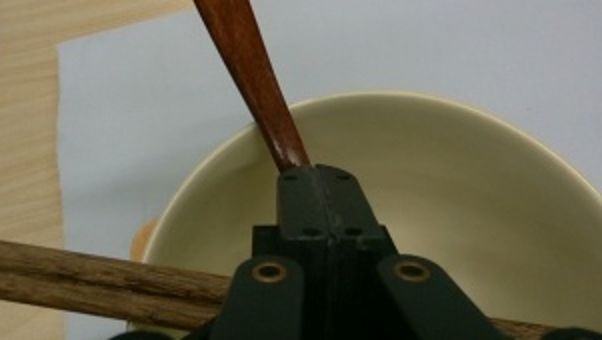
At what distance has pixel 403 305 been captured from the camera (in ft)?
0.208

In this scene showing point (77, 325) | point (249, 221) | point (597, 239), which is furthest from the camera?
point (77, 325)

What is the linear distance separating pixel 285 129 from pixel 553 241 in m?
0.079

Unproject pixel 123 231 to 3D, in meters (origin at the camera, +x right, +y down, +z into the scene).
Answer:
(-0.077, 0.026, 0.182)

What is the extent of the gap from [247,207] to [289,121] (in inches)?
1.29

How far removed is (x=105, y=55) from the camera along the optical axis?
0.223 meters

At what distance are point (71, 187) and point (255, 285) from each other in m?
0.159

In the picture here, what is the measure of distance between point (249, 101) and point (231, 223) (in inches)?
1.54

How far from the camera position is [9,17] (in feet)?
0.868

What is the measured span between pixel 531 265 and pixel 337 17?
15.3cm

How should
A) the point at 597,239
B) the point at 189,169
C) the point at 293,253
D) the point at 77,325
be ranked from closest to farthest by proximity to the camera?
the point at 293,253, the point at 597,239, the point at 77,325, the point at 189,169

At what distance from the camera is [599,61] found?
209 millimetres

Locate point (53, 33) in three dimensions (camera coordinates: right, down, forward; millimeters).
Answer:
(-153, -85, 256)

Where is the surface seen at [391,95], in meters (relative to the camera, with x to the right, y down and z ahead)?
(0.025, -0.021, 0.122)

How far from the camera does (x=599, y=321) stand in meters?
0.112

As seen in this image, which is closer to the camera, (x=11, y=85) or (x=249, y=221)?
(x=249, y=221)

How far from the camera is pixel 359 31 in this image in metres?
0.223

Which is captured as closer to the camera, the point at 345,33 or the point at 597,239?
the point at 597,239

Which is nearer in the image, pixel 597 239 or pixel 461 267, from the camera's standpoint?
pixel 597 239

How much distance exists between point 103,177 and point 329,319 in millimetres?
151

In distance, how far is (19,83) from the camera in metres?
0.241

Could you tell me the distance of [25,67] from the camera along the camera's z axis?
9.69 inches

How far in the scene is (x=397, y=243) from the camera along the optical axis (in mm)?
157
